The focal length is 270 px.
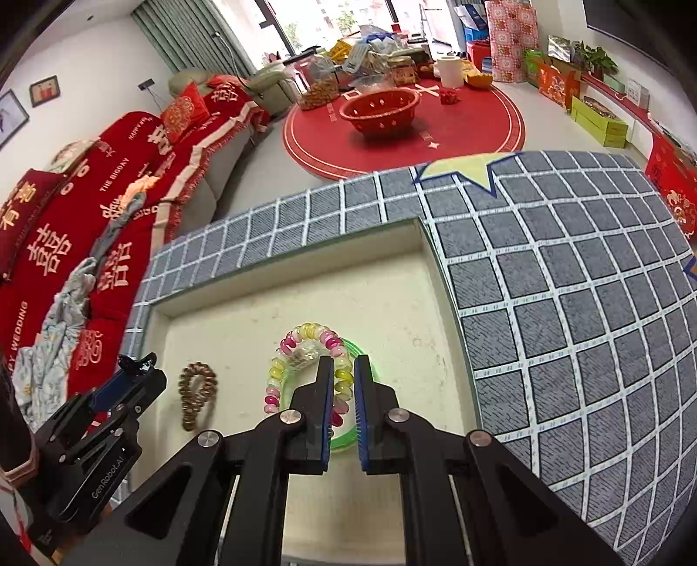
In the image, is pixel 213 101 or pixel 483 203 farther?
pixel 213 101

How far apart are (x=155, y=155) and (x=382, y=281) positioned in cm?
193.2

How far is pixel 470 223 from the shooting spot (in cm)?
19.7

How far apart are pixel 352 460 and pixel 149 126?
7.522 ft

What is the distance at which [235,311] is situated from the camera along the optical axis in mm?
234

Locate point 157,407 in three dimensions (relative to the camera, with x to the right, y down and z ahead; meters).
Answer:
(-0.193, 0.116, 0.216)

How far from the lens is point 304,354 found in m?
0.16

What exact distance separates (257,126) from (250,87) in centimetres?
35.6

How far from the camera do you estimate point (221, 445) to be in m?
0.06

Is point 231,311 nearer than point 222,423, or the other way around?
point 222,423

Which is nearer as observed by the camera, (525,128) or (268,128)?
(525,128)

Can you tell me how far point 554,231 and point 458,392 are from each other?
155 millimetres

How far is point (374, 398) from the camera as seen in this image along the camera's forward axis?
8.4 centimetres

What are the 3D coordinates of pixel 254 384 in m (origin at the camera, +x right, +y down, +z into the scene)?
(-0.066, 0.066, 0.190)

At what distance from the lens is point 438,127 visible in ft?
1.54

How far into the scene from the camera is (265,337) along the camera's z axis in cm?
20.7

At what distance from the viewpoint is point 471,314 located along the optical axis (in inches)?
6.45
